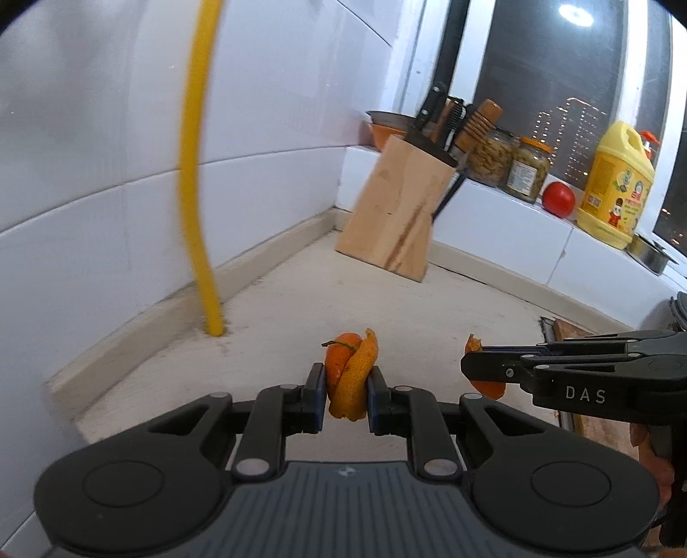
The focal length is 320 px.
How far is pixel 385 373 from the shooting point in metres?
0.331

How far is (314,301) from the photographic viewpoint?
415 mm

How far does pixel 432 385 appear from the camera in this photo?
12.84 inches

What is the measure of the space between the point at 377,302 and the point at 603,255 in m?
0.451

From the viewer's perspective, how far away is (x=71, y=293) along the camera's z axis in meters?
0.180

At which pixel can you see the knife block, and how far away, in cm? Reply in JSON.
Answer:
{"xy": [396, 210], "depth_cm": 47.3}

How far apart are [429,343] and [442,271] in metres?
0.225

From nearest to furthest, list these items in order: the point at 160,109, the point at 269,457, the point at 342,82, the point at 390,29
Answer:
the point at 269,457, the point at 160,109, the point at 342,82, the point at 390,29

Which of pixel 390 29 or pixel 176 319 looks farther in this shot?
pixel 390 29

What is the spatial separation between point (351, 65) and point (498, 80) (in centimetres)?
31.8

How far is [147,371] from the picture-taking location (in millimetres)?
262

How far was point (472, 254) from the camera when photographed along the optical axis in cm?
56.3

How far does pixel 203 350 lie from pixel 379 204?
33.0 centimetres

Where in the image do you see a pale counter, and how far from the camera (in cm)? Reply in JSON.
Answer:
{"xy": [300, 309], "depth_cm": 39.5}

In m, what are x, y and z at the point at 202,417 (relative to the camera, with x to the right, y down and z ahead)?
(-0.038, 0.034, 0.077)

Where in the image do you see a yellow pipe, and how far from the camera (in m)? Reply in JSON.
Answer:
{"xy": [193, 171], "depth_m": 0.242}

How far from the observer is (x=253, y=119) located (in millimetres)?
307

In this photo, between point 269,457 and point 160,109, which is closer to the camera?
point 269,457

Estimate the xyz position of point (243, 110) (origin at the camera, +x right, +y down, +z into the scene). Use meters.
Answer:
(-0.105, -0.193, 0.283)

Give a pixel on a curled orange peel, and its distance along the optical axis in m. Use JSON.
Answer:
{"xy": [350, 378], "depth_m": 0.127}

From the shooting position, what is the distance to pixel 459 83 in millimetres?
521
